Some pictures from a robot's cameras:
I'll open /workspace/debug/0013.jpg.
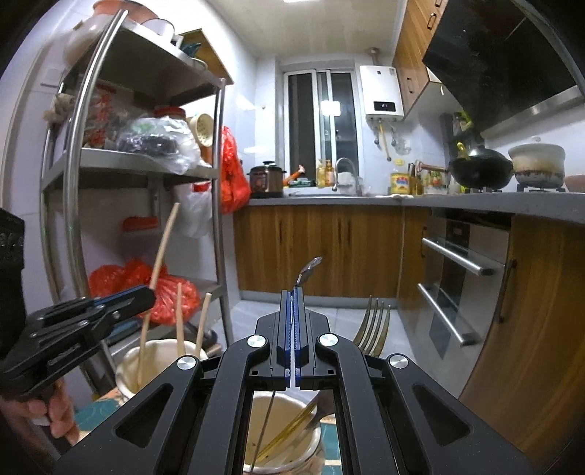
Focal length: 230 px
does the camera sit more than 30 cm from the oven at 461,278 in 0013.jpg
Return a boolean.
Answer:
True
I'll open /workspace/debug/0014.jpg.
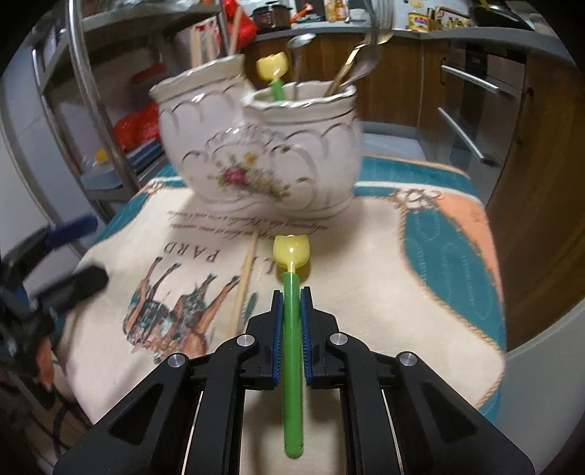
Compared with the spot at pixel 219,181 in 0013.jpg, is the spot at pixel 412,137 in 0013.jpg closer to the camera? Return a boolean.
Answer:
False
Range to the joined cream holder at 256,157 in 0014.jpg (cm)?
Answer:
14.8
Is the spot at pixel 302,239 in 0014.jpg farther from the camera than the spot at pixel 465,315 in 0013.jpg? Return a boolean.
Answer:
False
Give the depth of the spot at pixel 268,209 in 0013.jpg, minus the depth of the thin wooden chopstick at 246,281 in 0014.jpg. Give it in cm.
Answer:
140.5
